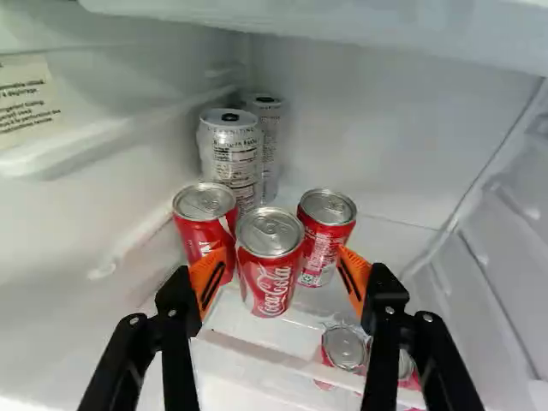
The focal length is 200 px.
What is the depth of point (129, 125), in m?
0.14
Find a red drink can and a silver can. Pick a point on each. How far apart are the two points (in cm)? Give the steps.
Red drink can: pixel (269, 231), depth ≈ 15.9 cm
Silver can: pixel (229, 137), depth ≈ 19.1 cm
Difference in the image plane ≈ 9.4 cm
Depth difference = 19.1 − 15.9 = 3.2 cm
Straight-line distance = √(difference in the image plane² + depth difference²) = √(9.4² + 3.2²) = 9.9 cm
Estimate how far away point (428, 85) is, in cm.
24.6
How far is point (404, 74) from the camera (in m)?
0.25
